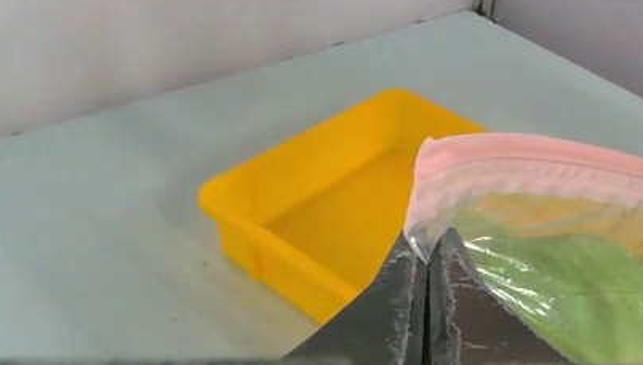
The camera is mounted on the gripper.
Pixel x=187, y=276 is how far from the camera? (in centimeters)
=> It's 54.6 centimeters away.
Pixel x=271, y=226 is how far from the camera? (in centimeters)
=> Pixel x=271, y=226 sits about 59.1 centimeters away.
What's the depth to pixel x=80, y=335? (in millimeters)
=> Maybe 500 millimeters.
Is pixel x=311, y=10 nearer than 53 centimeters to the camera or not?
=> No.
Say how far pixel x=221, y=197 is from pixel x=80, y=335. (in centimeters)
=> My estimate is 13.2 centimeters.
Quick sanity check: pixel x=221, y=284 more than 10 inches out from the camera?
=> Yes.
